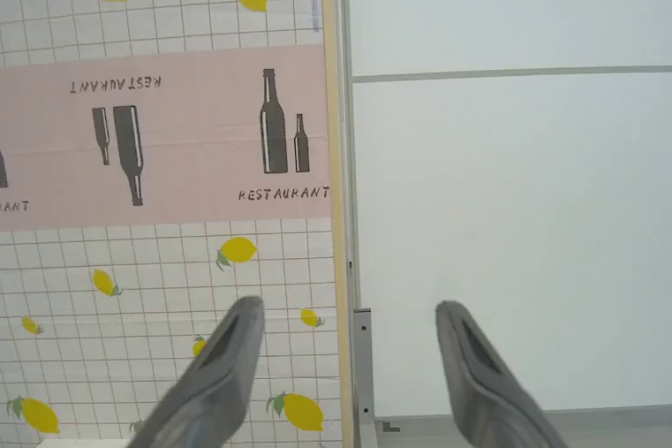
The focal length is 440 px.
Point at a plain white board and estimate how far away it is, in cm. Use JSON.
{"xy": [612, 205], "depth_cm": 85.6}
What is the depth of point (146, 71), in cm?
70.9
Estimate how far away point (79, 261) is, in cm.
78.7
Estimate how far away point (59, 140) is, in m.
0.74
